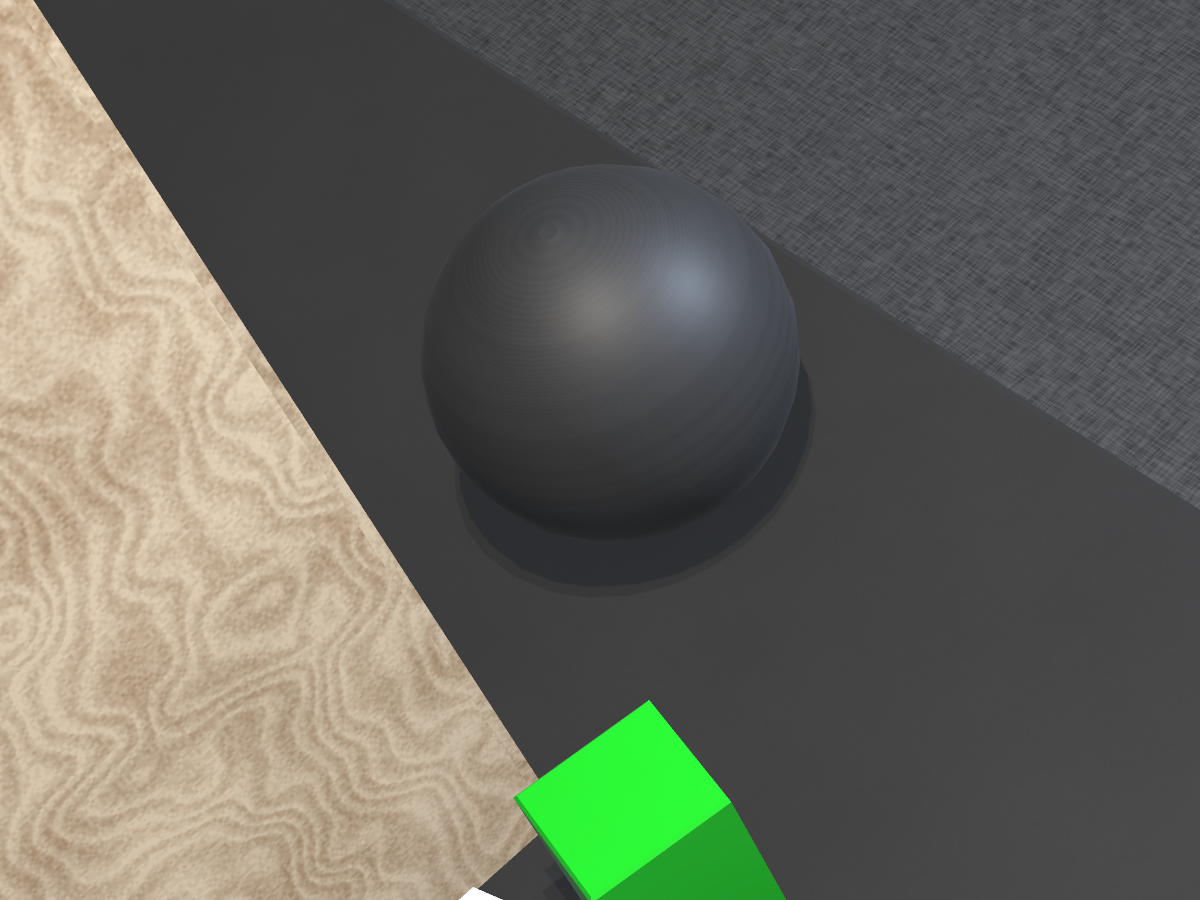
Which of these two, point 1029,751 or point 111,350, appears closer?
point 111,350

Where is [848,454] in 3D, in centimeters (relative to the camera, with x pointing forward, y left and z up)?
(59.2, -4.8, -0.1)

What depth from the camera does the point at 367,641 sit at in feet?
1.66

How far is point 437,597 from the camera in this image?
60.4cm

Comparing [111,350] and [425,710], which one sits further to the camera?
[425,710]

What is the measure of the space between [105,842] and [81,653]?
40 millimetres

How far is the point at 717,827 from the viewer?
0.51 metres

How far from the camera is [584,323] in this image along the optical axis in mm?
543

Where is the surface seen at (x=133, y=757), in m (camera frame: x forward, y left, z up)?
(0.486, 0.074, -0.049)

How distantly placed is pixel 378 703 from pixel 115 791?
50 millimetres

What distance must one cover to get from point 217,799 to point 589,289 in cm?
11.3

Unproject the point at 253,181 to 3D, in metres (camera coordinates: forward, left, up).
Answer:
(0.695, 0.079, 0.061)

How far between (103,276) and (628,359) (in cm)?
13.3

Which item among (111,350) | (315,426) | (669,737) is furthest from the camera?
(315,426)

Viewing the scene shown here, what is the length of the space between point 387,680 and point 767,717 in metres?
0.08

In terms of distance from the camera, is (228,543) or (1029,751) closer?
(228,543)

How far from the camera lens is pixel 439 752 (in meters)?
0.53

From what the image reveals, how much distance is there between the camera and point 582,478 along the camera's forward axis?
1.810 feet

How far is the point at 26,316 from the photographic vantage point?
429 mm

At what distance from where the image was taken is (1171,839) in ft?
1.70

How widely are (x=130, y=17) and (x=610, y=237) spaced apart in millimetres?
239

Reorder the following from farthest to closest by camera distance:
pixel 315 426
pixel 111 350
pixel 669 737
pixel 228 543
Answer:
pixel 315 426
pixel 669 737
pixel 228 543
pixel 111 350

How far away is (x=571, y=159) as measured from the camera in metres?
0.67
